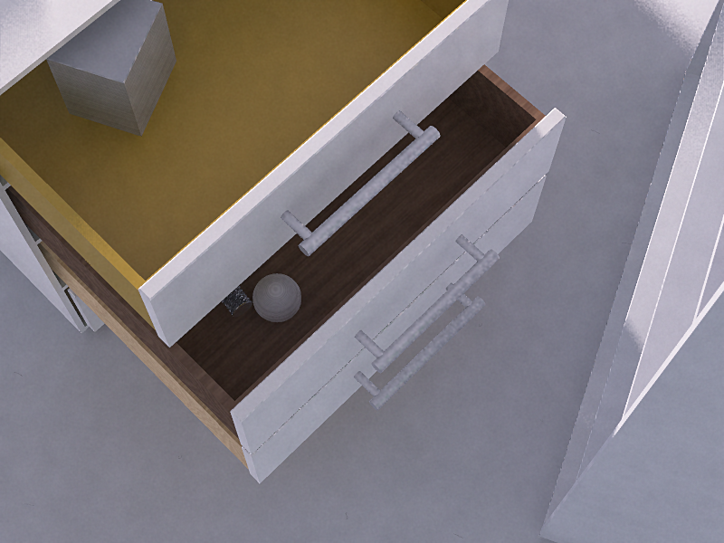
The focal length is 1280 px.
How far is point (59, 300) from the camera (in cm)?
121.6
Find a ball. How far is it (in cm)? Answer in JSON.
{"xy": [277, 298], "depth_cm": 102.2}
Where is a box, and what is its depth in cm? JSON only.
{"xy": [117, 66], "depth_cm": 92.5}
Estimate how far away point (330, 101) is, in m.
1.010
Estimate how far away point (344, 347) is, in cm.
99.8
